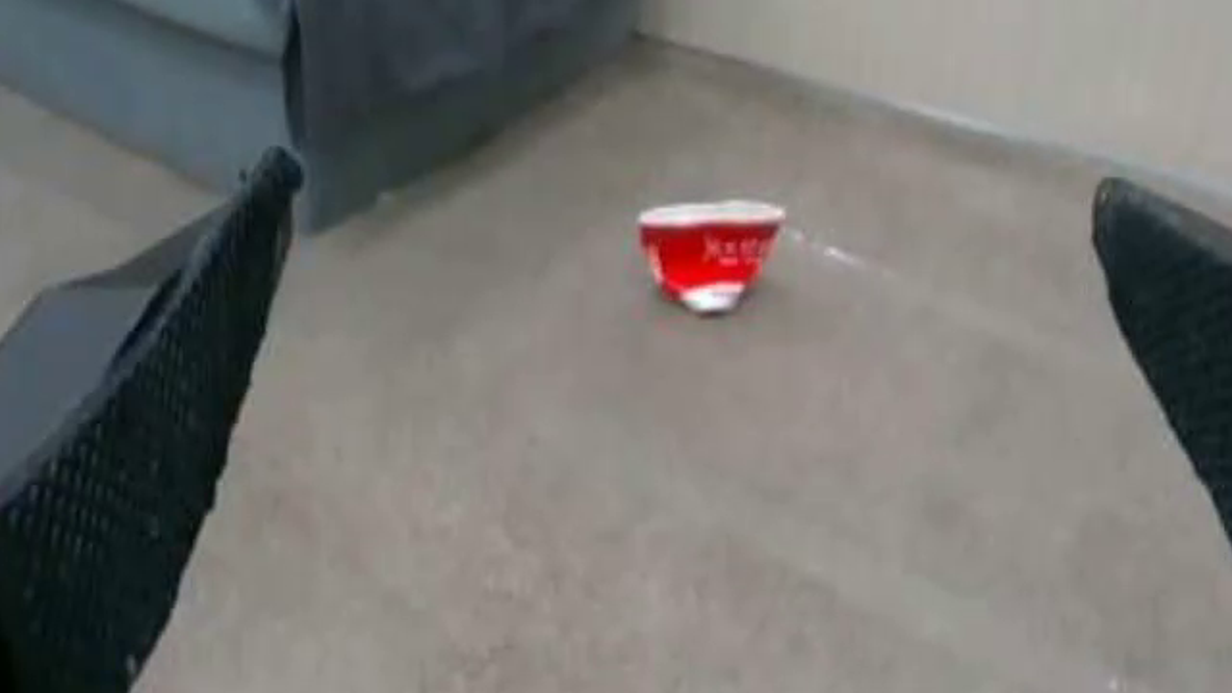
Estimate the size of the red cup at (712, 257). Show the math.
Actual size: about 12.8 cm
Edges: (647, 257), (765, 257)
Apparent size = 765 - 647 = 118 px
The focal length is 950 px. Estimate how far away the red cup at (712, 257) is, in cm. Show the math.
Depth = focal length * actual size / apparent size = 950 * 12.8 / 118 = 103.1 cm
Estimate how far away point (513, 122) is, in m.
1.402
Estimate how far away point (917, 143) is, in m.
1.372
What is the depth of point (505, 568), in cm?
73.1
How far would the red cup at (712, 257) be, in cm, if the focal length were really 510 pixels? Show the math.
Depth = focal length * actual size / apparent size = 510 * 12.8 / 118 = 55.3 cm
